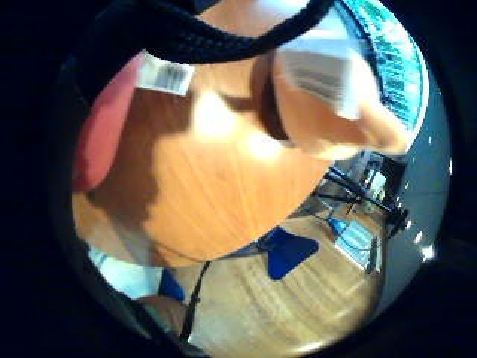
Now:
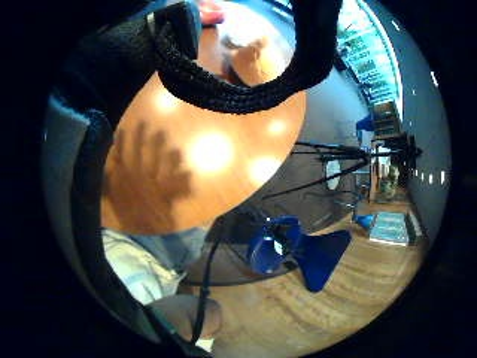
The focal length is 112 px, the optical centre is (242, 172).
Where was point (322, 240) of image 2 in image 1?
[293, 240]
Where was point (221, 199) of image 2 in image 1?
[221, 252]
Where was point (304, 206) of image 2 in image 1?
hidden
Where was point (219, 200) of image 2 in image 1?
[219, 253]
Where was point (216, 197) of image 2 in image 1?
[217, 252]
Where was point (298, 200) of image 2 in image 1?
hidden
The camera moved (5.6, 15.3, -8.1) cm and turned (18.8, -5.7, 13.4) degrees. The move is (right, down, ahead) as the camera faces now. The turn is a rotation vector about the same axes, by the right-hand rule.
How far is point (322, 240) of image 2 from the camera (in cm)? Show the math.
Same point in image 1: (293, 240)
Lens distortion: too large to triangulate
Depth by eye ≈ 53.6 cm
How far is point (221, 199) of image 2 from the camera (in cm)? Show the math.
Same point in image 1: (221, 252)
Lens distortion: too large to triangulate
Depth by eye ≈ 20.2 cm
